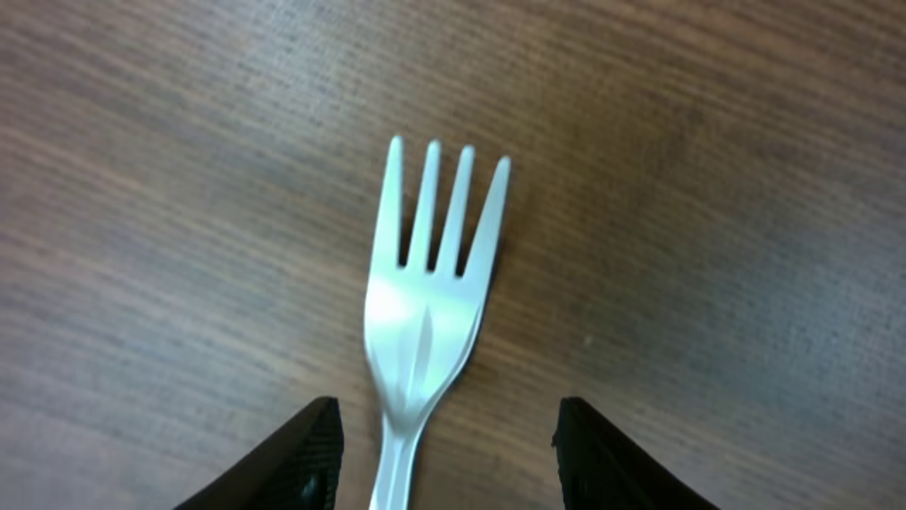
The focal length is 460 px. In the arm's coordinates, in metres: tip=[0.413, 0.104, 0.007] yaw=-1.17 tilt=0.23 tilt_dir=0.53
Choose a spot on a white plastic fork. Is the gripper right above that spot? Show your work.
White plastic fork: pixel (422, 303)
Spot straight below the gripper: (452, 383)
Gap right in the image ≈ -0.007 m
Gap up in the image ≈ 0.019 m
Image right, in the arm's axes = (cos(yaw), sin(yaw)) = (cos(-1.17), sin(-1.17)) = (0.390, -0.921)
Image up, in the arm's axes = (-sin(yaw), cos(yaw)) = (0.921, 0.390)
Move = gap right × image right + gap up × image up = -0.007 × (0.390, -0.921) + 0.019 × (0.921, 0.390) = (0.015, 0.014) m
Target = tip + move = (0.413, 0.104) + (0.015, 0.014) = (0.428, 0.118) m
Length of the move = √(0.015² + 0.014²) = 0.021 m
Lined up (within 0.02 m)? 0.021 ≥ 0.02, so no
